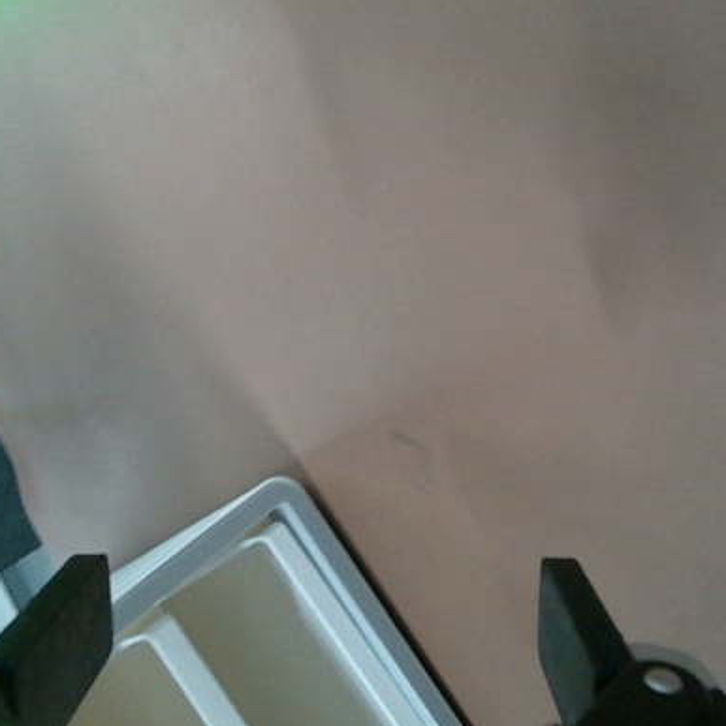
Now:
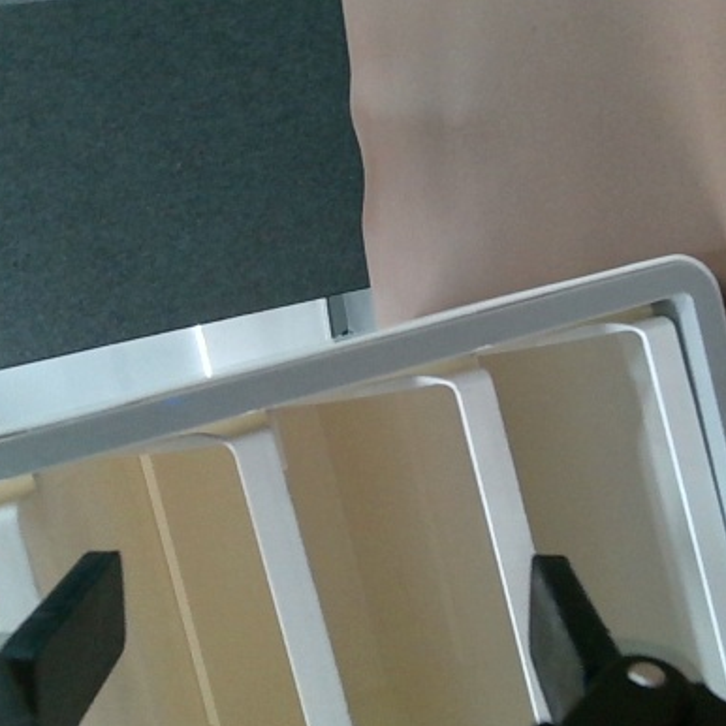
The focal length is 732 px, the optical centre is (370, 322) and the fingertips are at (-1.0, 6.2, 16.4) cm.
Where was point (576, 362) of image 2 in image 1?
[232, 579]
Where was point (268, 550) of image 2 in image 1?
out of view
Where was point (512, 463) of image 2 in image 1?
[222, 691]
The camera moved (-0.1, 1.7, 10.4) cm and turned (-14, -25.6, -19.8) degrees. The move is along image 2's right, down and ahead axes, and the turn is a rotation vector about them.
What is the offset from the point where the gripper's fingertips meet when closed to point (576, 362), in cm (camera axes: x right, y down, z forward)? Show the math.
Same point in image 1: (232, 579)
Lens distortion: small
Without the rotation = (232, 579) rotated by (14, 25.6, 19.8) degrees = (513, 388)
Shift in x = 513 − 576 = -63 px
Pixels from centre = 513 − 370 = 143 px
Depth = (focal length × move right − pixels from centre × move ahead) / shift = (732 × (-0.1) − 143 × 10.4) / (-63) = (-73.2 − 1487.2) / (-63) = -1560.4 / (-63) = 24.8 cm
Right of the camera = (x − centre x) × depth / focal length = (576 − 370) × 24.8 / 732 = 7.0 cm
Down from the camera = (y − centre y) × depth / focal length = (362 − 322) × 24.8 / 732 = 1.4 cm
From the fingertips = (right, down, depth) − fingertips = (7.0, 1.4, 24.8) − (-1.0, 6.2, 16.4) = (8.0, -4.8, 8.4) cm
Is that point where the fingertips would close? no
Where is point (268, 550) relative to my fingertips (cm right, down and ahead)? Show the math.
Same point in image 1: out of view, so can't triangulate
Depth by eye ≈ 20.4 cm
Right of the camera = (x − centre x) × depth / focal length = (268 − 370) × 20.4 / 732 = -2.8 cm
Down from the camera = (y − centre y) × depth / focal length = (550 − 322) × 20.4 / 732 = 6.4 cm
From the fingertips = (right, down, depth) − fingertips = (-2.8, 6.4, 20.4) − (-1.0, 6.2, 16.4) = (-1.8, 0.2, 4.0) cm
Is that point where the fingertips would close? no
